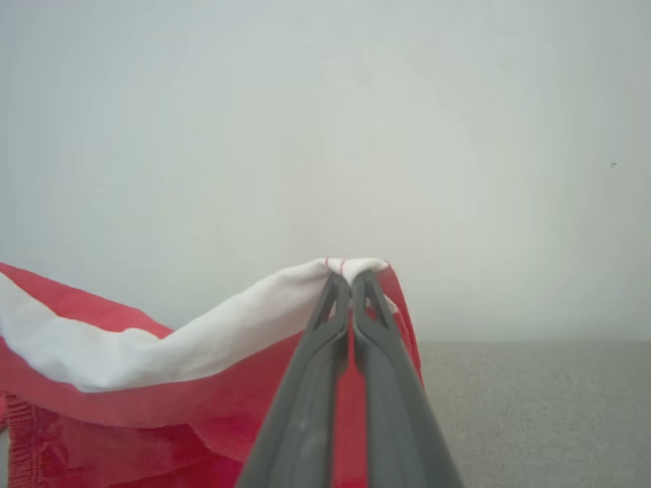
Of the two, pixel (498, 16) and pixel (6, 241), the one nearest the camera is pixel (498, 16).
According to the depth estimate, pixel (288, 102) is 570 millimetres from the camera.
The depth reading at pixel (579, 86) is 422 millimetres.
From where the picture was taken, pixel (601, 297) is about 479 millimetres away.
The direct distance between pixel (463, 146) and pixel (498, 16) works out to 171 millimetres.
